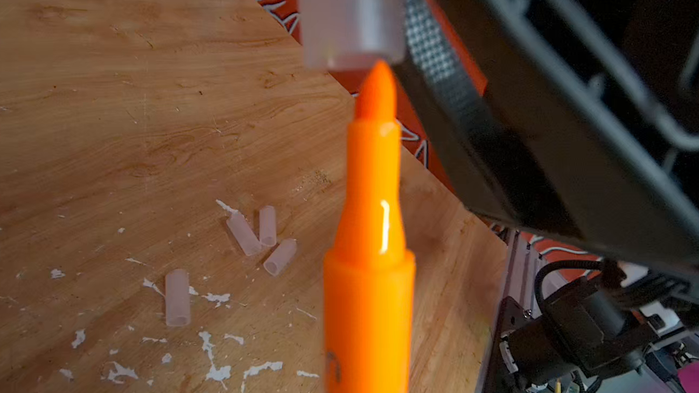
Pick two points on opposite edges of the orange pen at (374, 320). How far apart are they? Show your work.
True span ≈ 1.5 cm
Opposite edges: (323, 320), (412, 320)
Span in pixels = 412 − 323 = 89 px
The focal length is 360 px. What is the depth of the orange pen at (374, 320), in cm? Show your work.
Depth = focal length × true span / span in pixels = 360 × 1.5 / 89 = 6.1 cm
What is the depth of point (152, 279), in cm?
26.0
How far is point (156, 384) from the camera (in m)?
0.224
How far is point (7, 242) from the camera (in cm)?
22.5
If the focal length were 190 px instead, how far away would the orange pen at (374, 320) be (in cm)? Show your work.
Depth = focal length × true span / span in pixels = 190 × 1.5 / 89 = 3.2 cm
